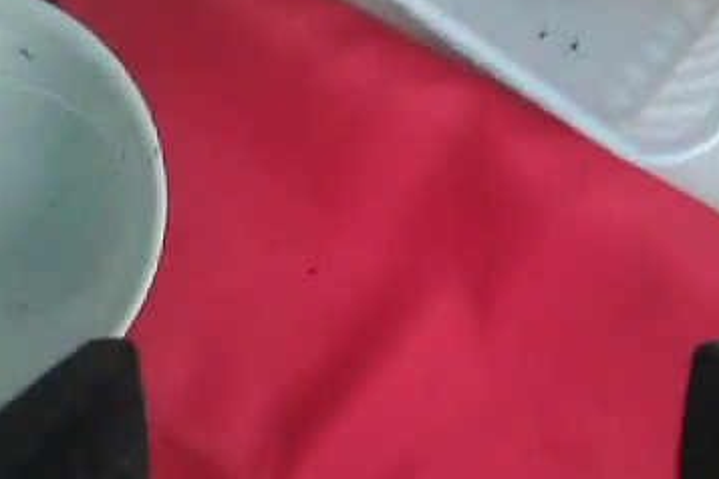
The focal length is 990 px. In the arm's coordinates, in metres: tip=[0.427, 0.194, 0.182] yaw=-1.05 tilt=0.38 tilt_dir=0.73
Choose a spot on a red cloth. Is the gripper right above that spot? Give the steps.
Red cloth: pixel (425, 316)
Going straight down, the gripper lands at: (454, 249)
Offset right in the picture ≈ -0.009 m
Offset up in the picture ≈ -0.021 m
Picture right, in the arm's axes = (cos(yaw), sin(yaw)) = (cos(-1.05), sin(-1.05)) = (0.498, -0.867)
Picture up, in the arm's axes = (-sin(yaw), cos(yaw)) = (0.867, 0.498)
Move = offset right × picture right + offset up × picture up = -0.009 × (0.498, -0.867) + (-0.021) × (0.867, 0.498) = (-0.023, -0.003) m
New position = tip + move = (0.427, 0.194) + (-0.023, -0.003) = (0.404, 0.191) m
Length of the move = √((-0.023)² + (-0.003)²) = 0.023 m
Lined up (within 0.02 m)? 0.023 ≥ 0.02, so no
